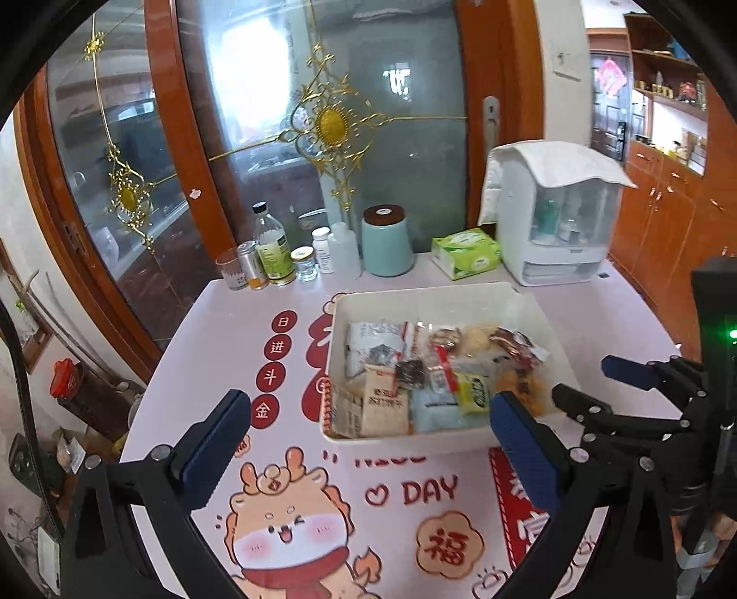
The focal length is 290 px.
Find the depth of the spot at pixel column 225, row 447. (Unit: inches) 3.2
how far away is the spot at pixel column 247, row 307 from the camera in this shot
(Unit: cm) 60.7
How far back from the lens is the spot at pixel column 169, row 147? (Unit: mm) 478
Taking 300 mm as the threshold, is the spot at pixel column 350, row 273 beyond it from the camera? yes
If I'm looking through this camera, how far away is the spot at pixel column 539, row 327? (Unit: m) 0.371
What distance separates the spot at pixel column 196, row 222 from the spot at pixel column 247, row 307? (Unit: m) 0.272
